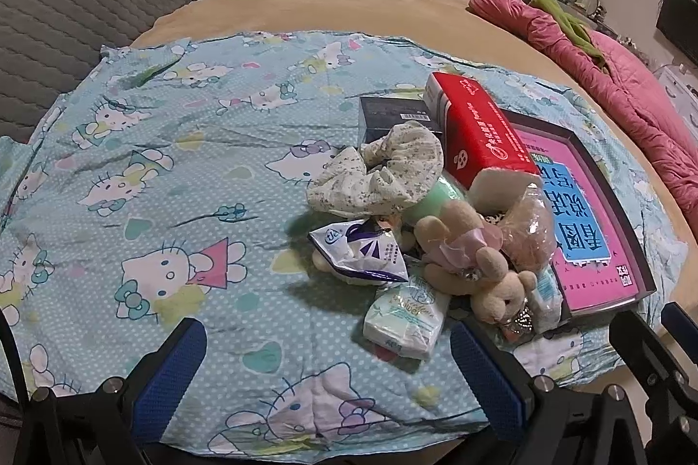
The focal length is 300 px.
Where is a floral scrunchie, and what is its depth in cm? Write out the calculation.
Location: (382, 172)
Opposite edges: (312, 207), (441, 149)
Apparent size = √((441 - 312)² + (207 - 149)²) = 141 px
True size ≈ 10.5 cm
Depth = focal length × true size / apparent size = 300 × 10.5 / 141 = 22.3 cm
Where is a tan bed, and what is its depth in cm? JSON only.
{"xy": [333, 2], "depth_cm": 71.5}
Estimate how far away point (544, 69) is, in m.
0.615
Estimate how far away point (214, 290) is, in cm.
22.3
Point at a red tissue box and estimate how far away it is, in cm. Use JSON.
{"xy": [477, 133], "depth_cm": 22.8}
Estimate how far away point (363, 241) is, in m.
0.195
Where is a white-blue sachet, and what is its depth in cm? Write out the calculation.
Location: (358, 250)
Opposite edges: (353, 220), (361, 280)
Apparent size = √((361 - 353)² + (280 - 220)²) = 61 px
True size ≈ 4.0 cm
Depth = focal length × true size / apparent size = 300 × 4.0 / 61 = 19.7 cm
